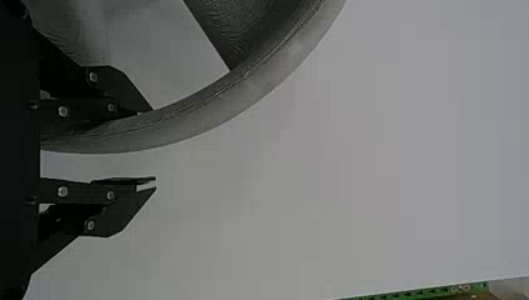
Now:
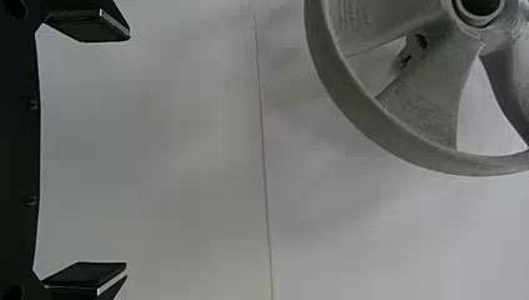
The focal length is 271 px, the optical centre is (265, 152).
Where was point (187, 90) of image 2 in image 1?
out of view
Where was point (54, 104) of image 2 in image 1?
out of view
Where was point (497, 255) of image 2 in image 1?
[277, 220]
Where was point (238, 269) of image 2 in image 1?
out of view
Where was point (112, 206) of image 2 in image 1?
out of view
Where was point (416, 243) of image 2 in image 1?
[173, 212]
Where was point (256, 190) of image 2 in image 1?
out of view
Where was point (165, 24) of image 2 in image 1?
out of view
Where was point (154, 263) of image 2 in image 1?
out of view
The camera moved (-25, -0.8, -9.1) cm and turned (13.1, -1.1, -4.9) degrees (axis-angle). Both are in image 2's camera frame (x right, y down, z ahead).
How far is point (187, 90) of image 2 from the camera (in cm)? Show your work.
In image 1: out of view, so can't triangulate
Depth ≈ 34.8 cm
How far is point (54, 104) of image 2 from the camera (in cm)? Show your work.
In image 1: out of view, so can't triangulate
Depth ≈ 35.7 cm
